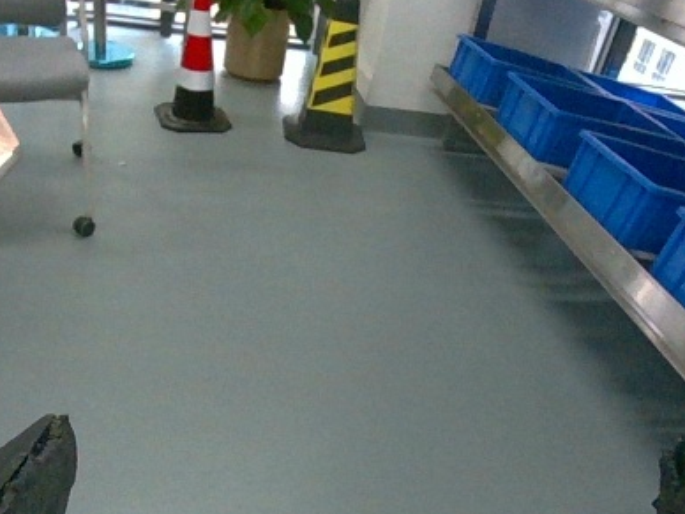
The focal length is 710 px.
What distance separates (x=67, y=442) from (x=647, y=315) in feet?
5.516

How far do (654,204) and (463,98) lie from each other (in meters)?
1.104

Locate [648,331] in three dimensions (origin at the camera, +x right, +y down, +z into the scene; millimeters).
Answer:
(678, 166, 1610)

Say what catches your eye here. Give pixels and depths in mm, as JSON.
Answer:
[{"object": "striped yellow-black post", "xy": [338, 53], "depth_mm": 2832}]

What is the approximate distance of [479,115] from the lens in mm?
2545

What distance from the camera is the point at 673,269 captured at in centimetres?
161.2

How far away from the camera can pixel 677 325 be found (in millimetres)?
1533

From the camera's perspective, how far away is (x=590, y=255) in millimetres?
1836

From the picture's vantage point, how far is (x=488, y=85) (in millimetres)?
2535

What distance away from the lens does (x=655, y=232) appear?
1748 mm

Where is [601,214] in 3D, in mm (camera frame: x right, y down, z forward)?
(662, -108, 1866)

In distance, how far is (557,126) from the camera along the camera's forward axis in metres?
2.118

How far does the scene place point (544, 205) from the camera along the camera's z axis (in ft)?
6.762
